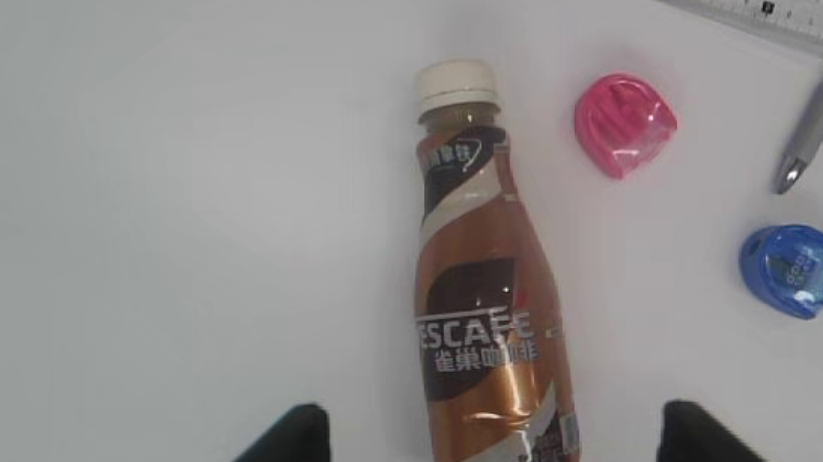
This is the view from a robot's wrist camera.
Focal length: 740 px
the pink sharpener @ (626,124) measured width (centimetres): 3.9
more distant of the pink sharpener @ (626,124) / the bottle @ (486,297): pink sharpener
